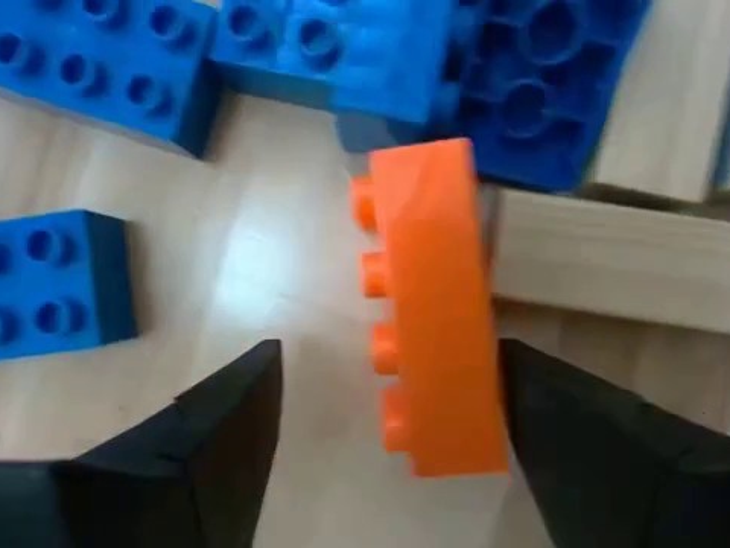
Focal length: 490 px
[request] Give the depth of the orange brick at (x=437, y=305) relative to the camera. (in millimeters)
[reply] 91 mm
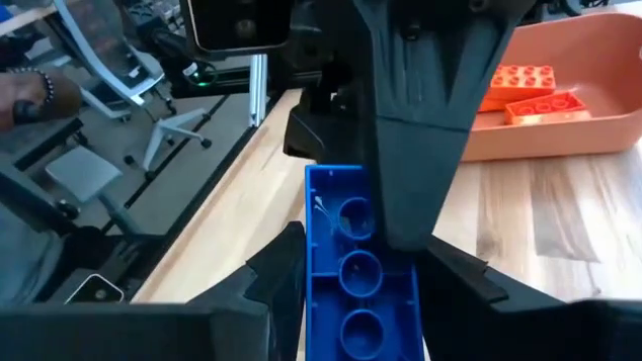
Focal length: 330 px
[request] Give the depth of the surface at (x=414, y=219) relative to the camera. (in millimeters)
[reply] 86 mm
